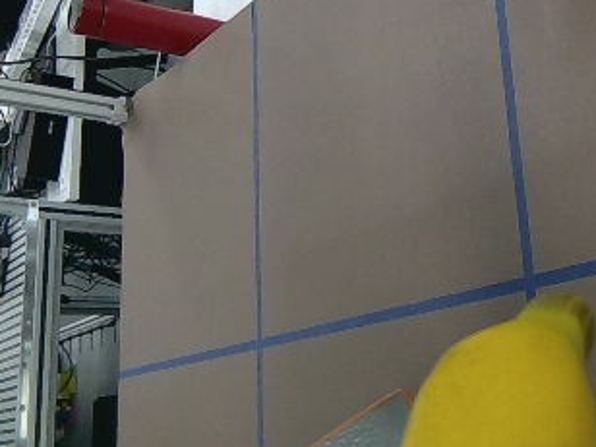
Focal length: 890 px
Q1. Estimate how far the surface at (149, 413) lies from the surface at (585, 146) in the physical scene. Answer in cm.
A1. Somewhere around 77.5 centimetres.

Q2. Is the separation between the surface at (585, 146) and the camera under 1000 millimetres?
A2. Yep.

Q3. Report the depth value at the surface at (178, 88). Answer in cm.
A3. 122.7 centimetres.

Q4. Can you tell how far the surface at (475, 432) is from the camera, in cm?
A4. 15.3 centimetres or so.

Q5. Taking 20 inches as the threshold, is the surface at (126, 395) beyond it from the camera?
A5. Yep.

